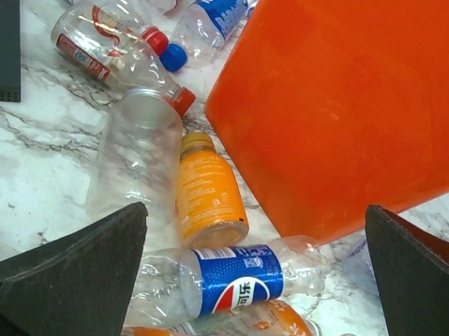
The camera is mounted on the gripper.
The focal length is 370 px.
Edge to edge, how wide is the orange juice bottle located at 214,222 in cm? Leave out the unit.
5.6

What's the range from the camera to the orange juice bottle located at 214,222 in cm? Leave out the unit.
32.0

